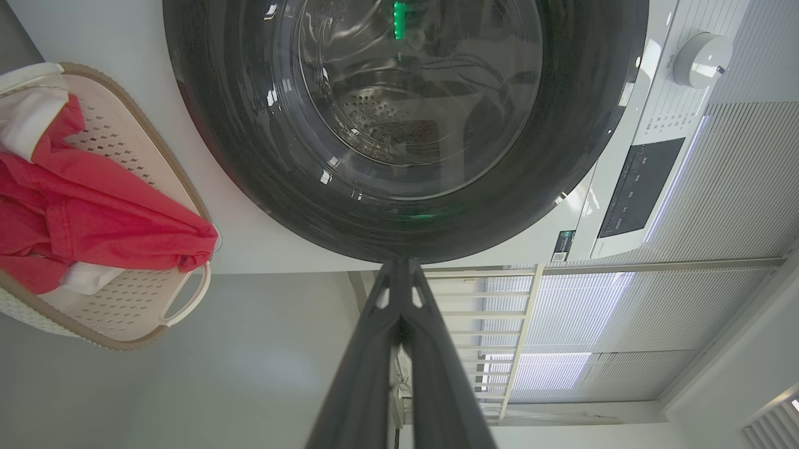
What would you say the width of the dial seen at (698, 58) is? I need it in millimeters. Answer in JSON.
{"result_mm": 54}
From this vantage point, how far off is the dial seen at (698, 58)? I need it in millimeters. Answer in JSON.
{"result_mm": 310}
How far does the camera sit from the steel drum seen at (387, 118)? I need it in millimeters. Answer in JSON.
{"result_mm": 399}
